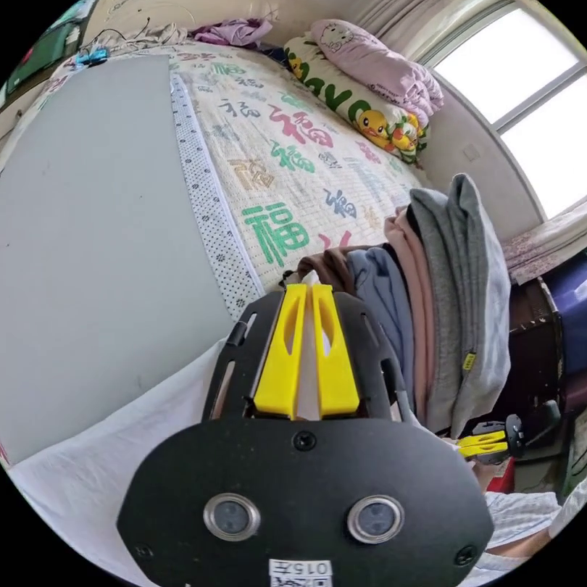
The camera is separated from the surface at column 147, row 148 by 243 mm.
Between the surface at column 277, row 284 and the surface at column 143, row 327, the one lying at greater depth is the surface at column 277, row 284.
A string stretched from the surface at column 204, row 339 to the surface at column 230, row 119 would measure 484 mm.
